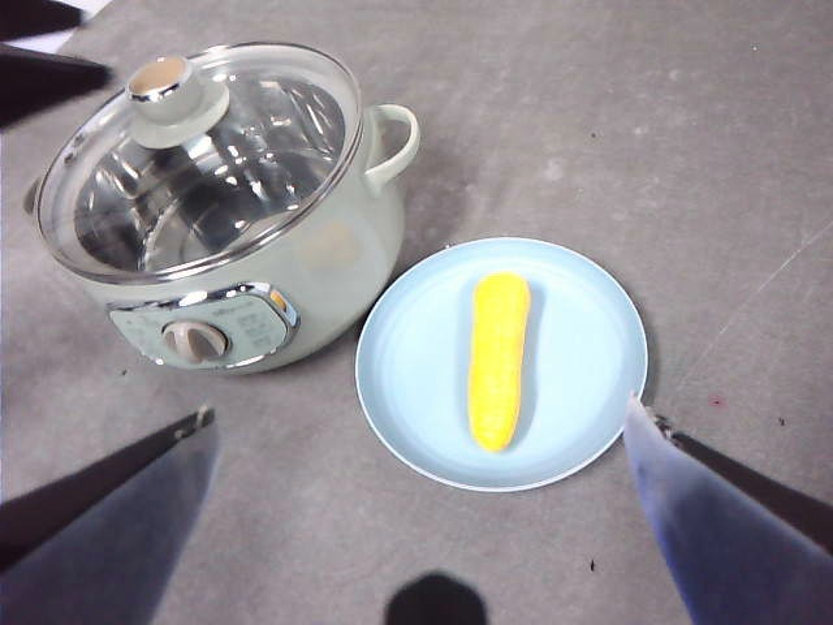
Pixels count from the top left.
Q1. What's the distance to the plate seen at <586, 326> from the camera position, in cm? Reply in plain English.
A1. The distance between the lens and the plate seen at <586, 326> is 42.3 cm.

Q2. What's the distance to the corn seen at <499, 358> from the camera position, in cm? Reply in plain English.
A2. The distance between the lens and the corn seen at <499, 358> is 38.5 cm.

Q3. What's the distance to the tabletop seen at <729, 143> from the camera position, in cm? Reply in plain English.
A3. The distance between the lens and the tabletop seen at <729, 143> is 49.8 cm.

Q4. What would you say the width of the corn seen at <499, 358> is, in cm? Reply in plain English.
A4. The corn seen at <499, 358> is approximately 3.4 cm in width.

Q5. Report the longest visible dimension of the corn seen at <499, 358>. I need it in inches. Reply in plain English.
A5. The longest side of the corn seen at <499, 358> is approximately 5.0 in.

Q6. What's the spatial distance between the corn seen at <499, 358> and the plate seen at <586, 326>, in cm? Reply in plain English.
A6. From the corn seen at <499, 358> to the plate seen at <586, 326> it is 8.0 cm.

